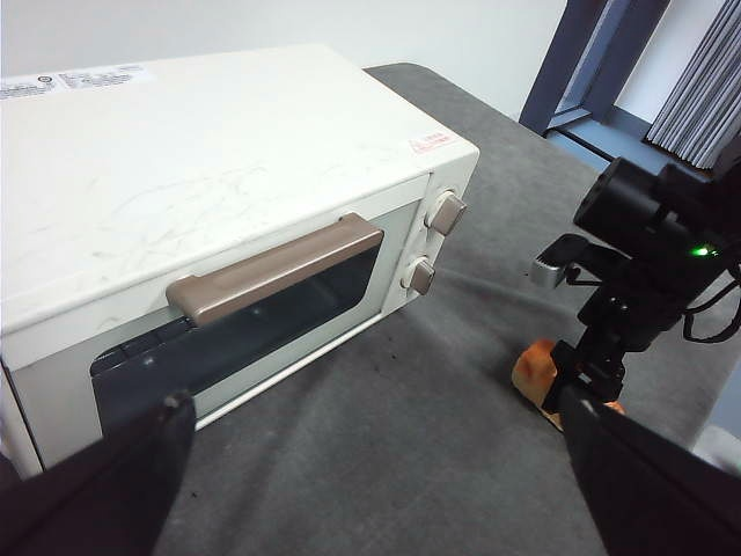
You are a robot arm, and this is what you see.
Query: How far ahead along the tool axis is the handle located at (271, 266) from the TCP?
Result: Roughly 0.176 m.
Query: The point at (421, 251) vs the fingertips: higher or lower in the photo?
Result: In the photo, the point at (421, 251) appears higher than the fingertips.
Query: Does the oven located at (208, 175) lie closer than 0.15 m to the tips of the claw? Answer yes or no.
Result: no
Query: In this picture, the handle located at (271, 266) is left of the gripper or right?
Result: I'd say left.
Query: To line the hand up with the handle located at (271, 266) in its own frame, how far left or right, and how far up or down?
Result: Move 0.062 m left and 0.027 m down.
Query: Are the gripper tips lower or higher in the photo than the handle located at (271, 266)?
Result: In the photo, the gripper tips appear lower than the handle located at (271, 266).
